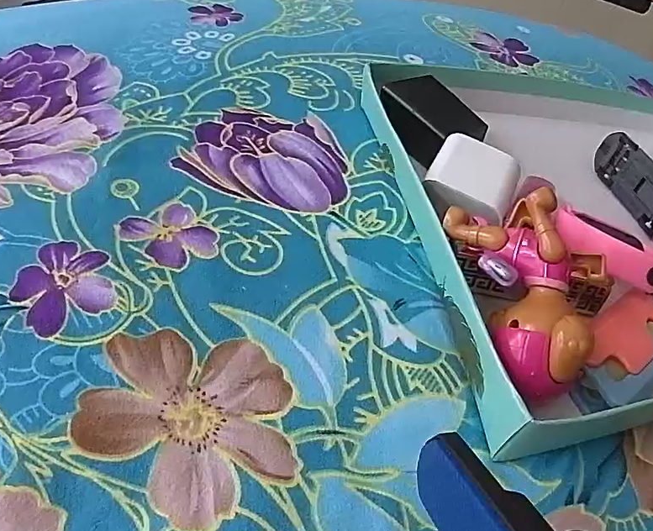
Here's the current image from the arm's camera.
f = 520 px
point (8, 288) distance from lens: 18.2 cm
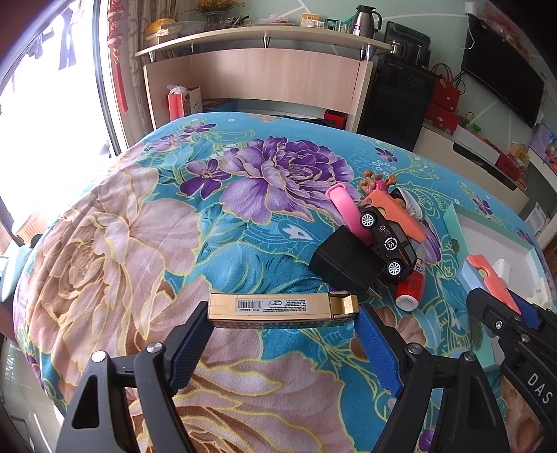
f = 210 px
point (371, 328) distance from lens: 8.8 cm
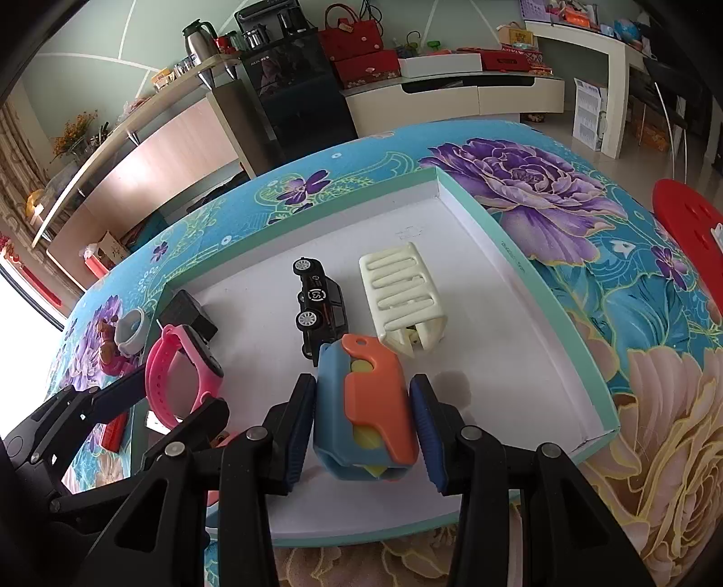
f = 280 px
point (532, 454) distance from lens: 6.8 cm
